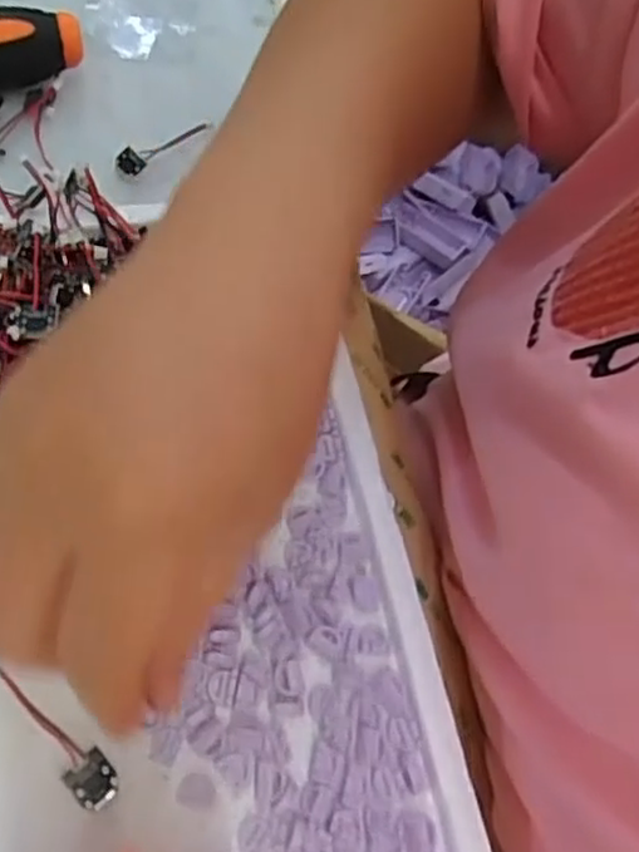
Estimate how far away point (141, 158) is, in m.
0.357
